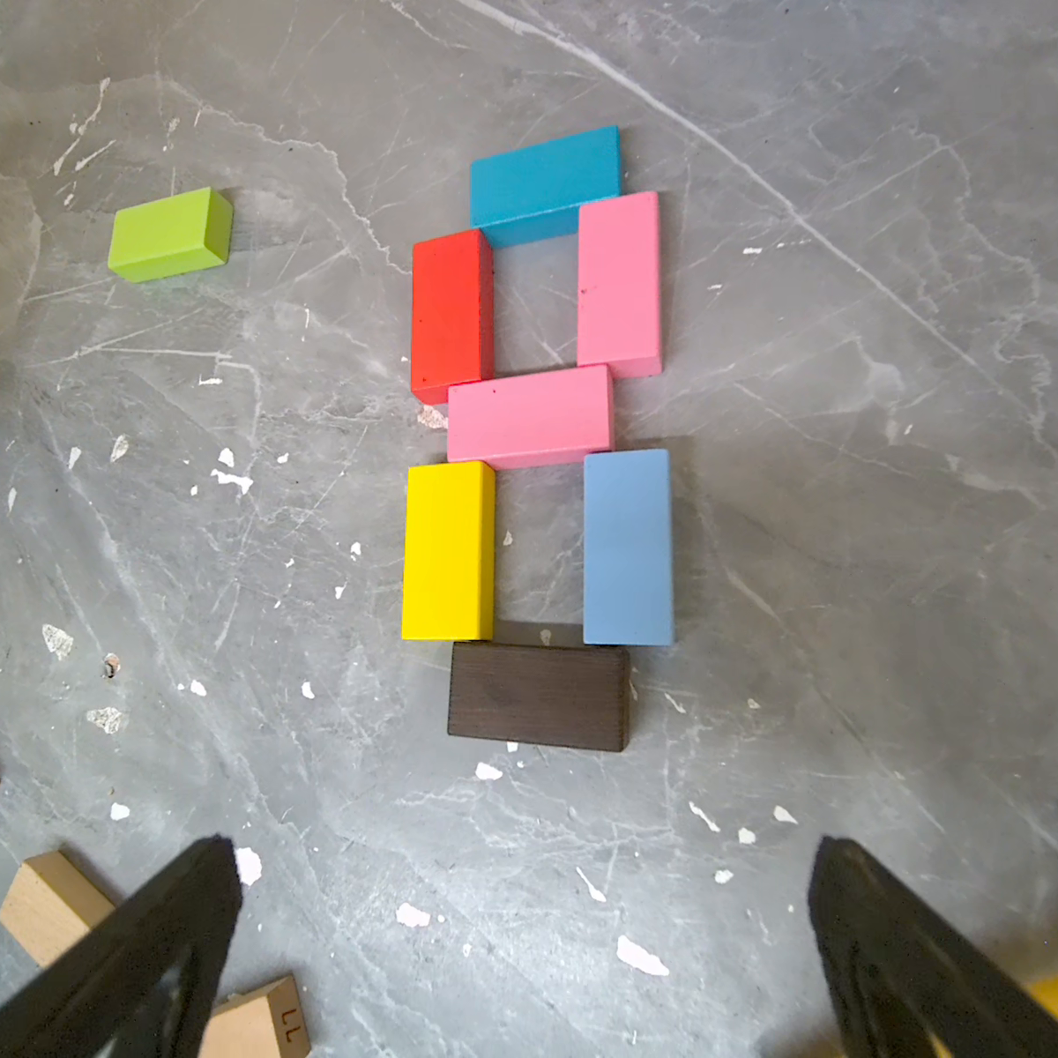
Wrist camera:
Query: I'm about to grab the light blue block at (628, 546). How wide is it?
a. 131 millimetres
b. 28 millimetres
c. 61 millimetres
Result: b
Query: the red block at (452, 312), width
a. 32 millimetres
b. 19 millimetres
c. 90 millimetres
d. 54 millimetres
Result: a
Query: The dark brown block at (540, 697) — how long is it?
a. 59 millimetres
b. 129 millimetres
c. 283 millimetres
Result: a
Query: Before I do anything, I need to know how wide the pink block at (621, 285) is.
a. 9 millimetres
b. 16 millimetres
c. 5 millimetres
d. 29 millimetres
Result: d
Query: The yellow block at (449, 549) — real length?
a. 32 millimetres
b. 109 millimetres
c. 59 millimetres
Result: c
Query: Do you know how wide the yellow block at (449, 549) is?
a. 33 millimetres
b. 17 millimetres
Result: a
